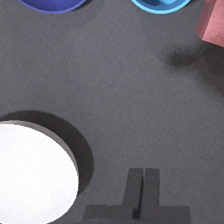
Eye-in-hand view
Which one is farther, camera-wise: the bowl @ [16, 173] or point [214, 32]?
Ranking the bowl @ [16, 173] and point [214, 32] by depth, the farther comes out as the bowl @ [16, 173].
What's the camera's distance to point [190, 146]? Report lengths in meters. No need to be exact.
Point [190, 146] is at a depth of 0.46 meters.
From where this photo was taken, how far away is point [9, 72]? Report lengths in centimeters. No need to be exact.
The distance between the lens and point [9, 72] is 45 centimeters.
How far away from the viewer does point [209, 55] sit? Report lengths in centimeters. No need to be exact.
Point [209, 55] sits 40 centimeters from the camera.
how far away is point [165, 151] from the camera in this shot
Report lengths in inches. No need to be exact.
Point [165, 151] sits 19 inches from the camera.
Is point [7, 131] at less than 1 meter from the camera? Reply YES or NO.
YES
